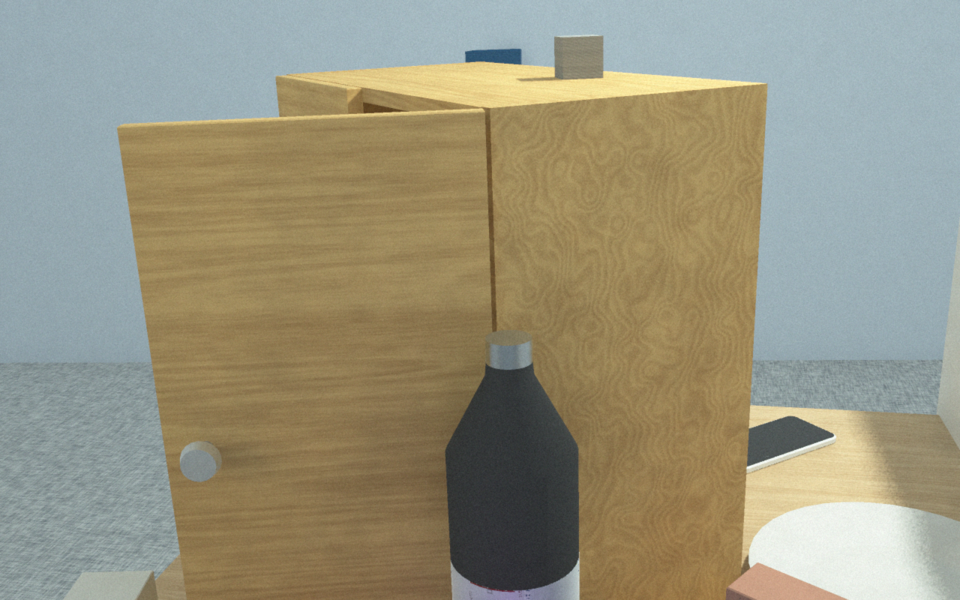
Input: Which is the closer of the two, the block at pixel <578, 57> or the bottle at pixel <512, 486>? Reply in plain English.
Output: The bottle is nearer the lens.
Input: What distance is the phone at pixel <784, 441> from the camera at in metres? A rough figure will do. Reply in plain English.
Output: Its depth is about 1.12 metres.
Input: As seen in the photo, which lies farther from the camera: the surface at <46, 6> or the surface at <565, 229>? Reply in plain English.
Output: The surface at <46, 6> is more distant.
Input: How far back from the lens is the surface at <181, 590> in metres? A rough figure will do. Reply in plain English.
Output: I'd say 0.88 metres.
Input: Guess how far the surface at <97, 589> is from the lens. Use metres. A rough figure will do. Reply in plain English.
Output: 0.75 metres or so.
Input: How far away does the surface at <634, 379> sit from the point where this was shot in metres? A rough figure will do. Reply in plain English.
Output: Approximately 0.73 metres.
Input: I'd like the distance from the camera to the surface at <428, 43>. Use metres. A rough figure will do. Reply in plain English.
Output: Around 3.42 metres.
Input: So how far away from us is the surface at <175, 52> in this picture in metres? A rough figure will do. Reply in plain English.
Output: Approximately 3.51 metres.
